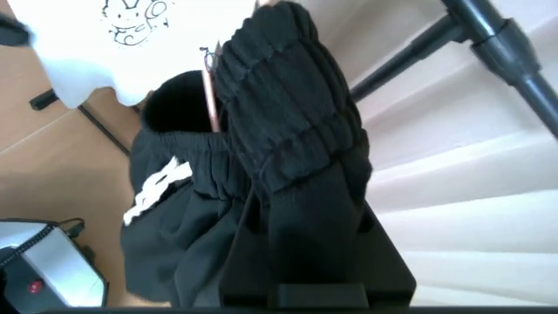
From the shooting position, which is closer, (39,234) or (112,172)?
(39,234)

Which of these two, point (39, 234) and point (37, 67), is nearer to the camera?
point (39, 234)

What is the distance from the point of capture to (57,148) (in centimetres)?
106.3

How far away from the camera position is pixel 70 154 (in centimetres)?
107.8

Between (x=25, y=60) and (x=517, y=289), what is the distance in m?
1.795

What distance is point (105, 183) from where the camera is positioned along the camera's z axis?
111.3cm

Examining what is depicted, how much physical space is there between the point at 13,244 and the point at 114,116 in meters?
0.611

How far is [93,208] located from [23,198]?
22.1cm

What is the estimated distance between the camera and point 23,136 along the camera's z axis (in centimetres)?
101.9

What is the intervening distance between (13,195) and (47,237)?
0.340 meters

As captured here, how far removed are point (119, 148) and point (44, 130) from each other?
0.871ft

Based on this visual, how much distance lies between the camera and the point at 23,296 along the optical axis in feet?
2.431

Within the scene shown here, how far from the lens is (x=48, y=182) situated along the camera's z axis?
1.024 m

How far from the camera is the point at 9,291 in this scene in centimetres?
73.0

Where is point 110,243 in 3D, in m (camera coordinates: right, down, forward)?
(-0.654, 0.338, 1.075)

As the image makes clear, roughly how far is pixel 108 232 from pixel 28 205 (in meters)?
0.279

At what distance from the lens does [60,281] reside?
0.780 meters

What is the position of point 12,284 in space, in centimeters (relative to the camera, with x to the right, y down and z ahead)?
(-71.4, 34.3, 73.5)

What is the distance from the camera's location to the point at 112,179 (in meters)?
1.130

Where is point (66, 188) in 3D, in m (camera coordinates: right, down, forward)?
(-0.806, 0.121, 1.046)
